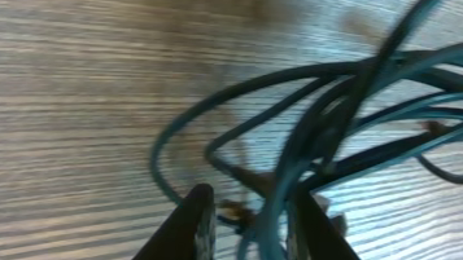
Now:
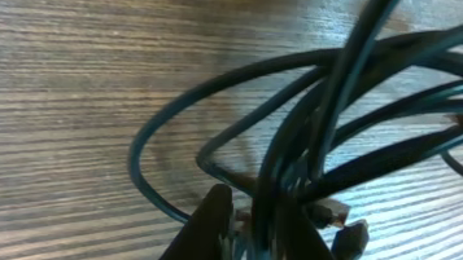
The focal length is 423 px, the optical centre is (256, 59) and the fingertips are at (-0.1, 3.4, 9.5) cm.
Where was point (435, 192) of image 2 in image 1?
[407, 191]
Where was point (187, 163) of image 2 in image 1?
[193, 161]
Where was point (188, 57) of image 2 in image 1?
[198, 67]
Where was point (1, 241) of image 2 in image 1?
[28, 228]
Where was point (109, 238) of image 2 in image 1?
[121, 228]
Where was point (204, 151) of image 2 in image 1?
[207, 151]
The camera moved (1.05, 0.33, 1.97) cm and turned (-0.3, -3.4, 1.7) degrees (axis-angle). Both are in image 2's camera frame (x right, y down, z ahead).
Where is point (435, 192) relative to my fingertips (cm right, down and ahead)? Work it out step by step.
Match in image 1: (407, 191)
Lens distortion: small
Corrected for the turn = (407, 191) rotated by (0.3, 3.4, -1.7) degrees = (440, 187)
Shift in x = 440 - 435 = 5 px, too small to triangulate
Estimated depth: about 24.1 cm
Right of the camera: about 10.3 cm
Down from the camera: about 7.7 cm
From the fingertips = (right, down, depth) - fingertips = (10.3, 7.7, 24.1) - (-0.1, 3.4, 9.5) = (10.4, 4.3, 14.6) cm
Would closing now pinch that exact spot? no
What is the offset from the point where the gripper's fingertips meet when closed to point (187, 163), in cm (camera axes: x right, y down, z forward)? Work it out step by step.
Match in image 1: (193, 161)
Lens distortion: small
Corrected for the turn = (193, 161) rotated by (0.3, 3.4, -1.7) degrees = (222, 159)
Shift in x = 222 - 187 = 35 px
Pixels from centre = 222 - 256 = -34 px
Depth = (focal length * move right - pixels from centre * move ahead) / shift = (423 * 1.05 - (-34) * 1.97) / 35 = (444.15 - (-66.98)) / 35 = 511.13 / 35 = 14.6 cm
Right of the camera = (x - centre x) * depth / focal length = (187 - 256) * 14.6 / 423 = -2.4 cm
Down from the camera = (y - centre y) * depth / focal length = (163 - 59) * 14.6 / 423 = 3.6 cm
From the fingertips = (right, down, depth) - fingertips = (-2.4, 3.6, 14.6) - (-0.1, 3.4, 9.5) = (-2.3, 0.2, 5.1) cm
Would closing now pinch that exact spot? no
